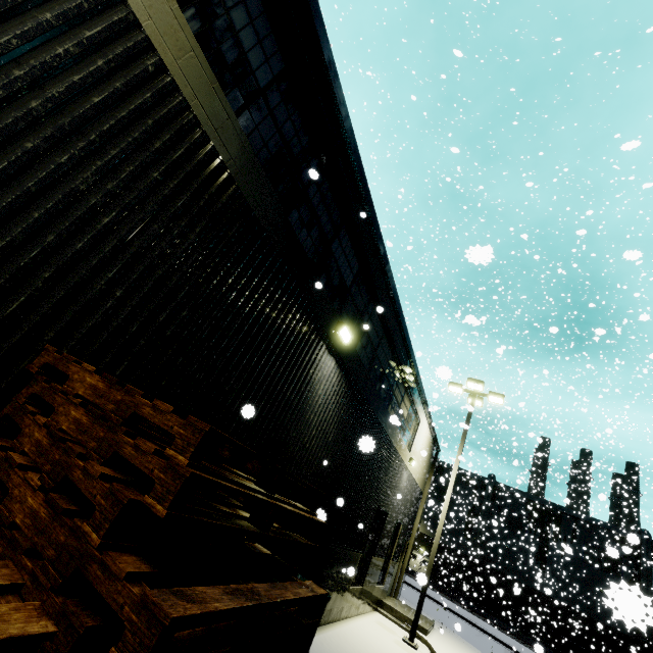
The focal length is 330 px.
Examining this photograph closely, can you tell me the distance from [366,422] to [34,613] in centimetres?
826

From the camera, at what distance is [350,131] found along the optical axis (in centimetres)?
564

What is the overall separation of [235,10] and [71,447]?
4729 millimetres

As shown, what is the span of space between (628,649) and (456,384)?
154ft

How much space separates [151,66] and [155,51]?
5.9 inches

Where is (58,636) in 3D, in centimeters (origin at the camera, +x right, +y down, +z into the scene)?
(-110, 127, 134)

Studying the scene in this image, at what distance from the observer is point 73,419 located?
82.7 inches

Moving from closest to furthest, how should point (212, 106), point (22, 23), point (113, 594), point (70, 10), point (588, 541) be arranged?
point (113, 594), point (22, 23), point (70, 10), point (212, 106), point (588, 541)

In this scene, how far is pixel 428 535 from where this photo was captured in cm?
4803

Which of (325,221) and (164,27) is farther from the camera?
(325,221)

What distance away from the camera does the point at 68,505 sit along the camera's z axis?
1.72m

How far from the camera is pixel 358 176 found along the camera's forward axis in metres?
6.19

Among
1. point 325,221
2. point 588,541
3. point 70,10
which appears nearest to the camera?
point 70,10

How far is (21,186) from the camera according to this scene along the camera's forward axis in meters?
2.39

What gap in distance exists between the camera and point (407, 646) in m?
11.0

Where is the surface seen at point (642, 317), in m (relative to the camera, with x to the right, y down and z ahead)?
(6.46, -0.18, 6.68)

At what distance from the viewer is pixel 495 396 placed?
586 inches

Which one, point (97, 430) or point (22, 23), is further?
point (22, 23)

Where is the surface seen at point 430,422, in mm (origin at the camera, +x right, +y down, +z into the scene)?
(5030, 4683, 15859)

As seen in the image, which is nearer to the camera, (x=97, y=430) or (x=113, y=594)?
(x=113, y=594)

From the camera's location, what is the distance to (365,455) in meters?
9.41

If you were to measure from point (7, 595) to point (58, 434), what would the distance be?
91 cm

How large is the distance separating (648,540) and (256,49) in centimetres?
5976
